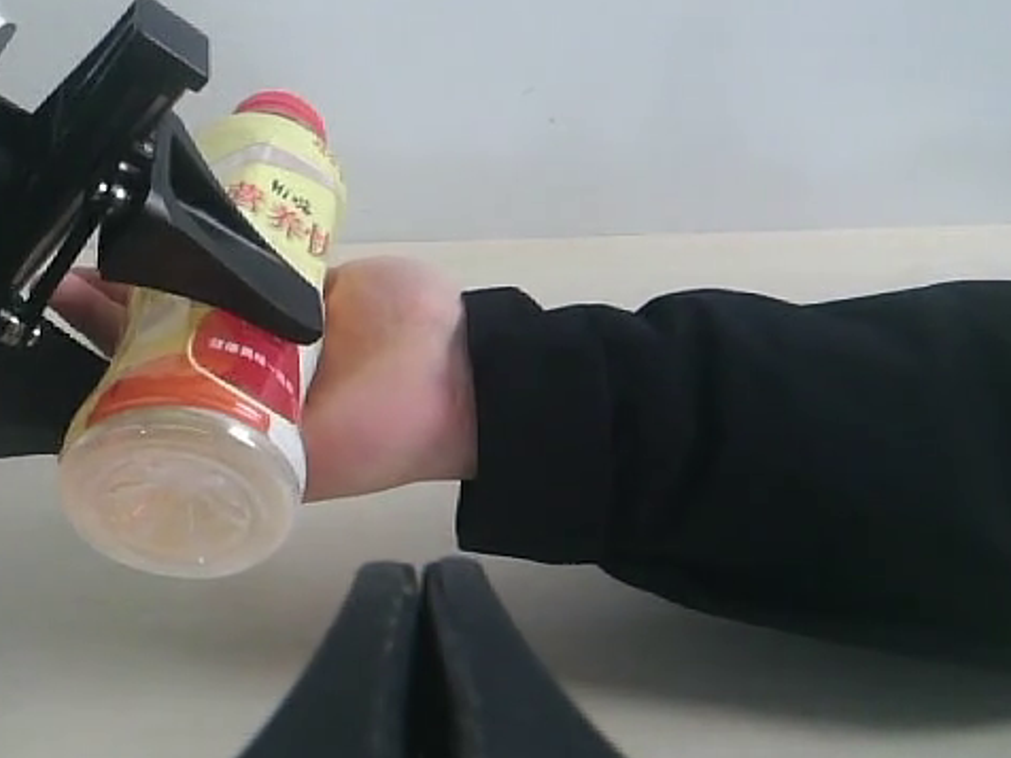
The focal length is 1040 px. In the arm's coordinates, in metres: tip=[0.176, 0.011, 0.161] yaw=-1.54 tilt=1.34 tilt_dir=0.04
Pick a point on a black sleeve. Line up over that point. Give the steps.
Black sleeve: pixel (750, 455)
Spot straight below the gripper: below the image
Gap right in the image ~ 0.101 m
Gap up in the image ~ 0.163 m
Image right, in the arm's axes = (cos(yaw), sin(yaw)) = (cos(-1.54), sin(-1.54)) = (0.031, -1.000)
Image up, in the arm's axes = (-sin(yaw), cos(yaw)) = (1.000, 0.031)
Move = gap right * image right + gap up * image up = 0.101 * (0.031, -1.000) + 0.163 * (1.000, 0.031) = (0.166, -0.096) m
New position = tip + move = (0.176, 0.011) + (0.166, -0.096) = (0.342, -0.085) m
Length of the move = sqrt(0.166**2 + (-0.096)**2) = 0.192 m
Lined up already (within 0.02 m)? 0.192 >= 0.02, so no
